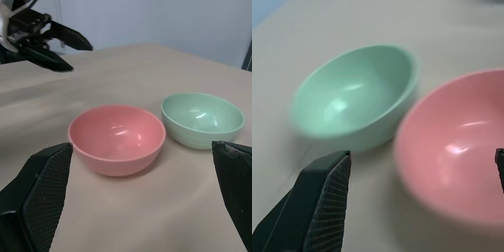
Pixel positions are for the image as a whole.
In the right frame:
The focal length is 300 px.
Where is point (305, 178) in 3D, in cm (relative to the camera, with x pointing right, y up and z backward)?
(-1.8, -1.3, -7.6)

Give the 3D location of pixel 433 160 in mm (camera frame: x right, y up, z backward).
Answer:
(47, -29, -246)

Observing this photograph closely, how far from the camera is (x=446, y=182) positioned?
239mm

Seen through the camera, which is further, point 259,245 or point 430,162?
point 430,162

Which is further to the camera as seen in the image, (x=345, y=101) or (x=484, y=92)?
(x=345, y=101)

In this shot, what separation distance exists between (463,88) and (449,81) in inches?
0.56

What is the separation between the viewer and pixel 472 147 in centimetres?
25.8

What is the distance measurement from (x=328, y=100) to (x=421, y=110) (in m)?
0.147

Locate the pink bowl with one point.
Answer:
[502, 144]

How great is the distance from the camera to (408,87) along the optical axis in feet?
0.885

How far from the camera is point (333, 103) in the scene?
355mm

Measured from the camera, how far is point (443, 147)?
25.5cm

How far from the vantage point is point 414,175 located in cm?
22.0

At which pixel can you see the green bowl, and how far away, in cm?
[355,97], 35.3 cm

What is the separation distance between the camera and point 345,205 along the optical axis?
0.307ft

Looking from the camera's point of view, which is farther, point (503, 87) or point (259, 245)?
point (503, 87)

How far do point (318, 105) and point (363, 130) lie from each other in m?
0.101

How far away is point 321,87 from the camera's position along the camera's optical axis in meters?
0.350
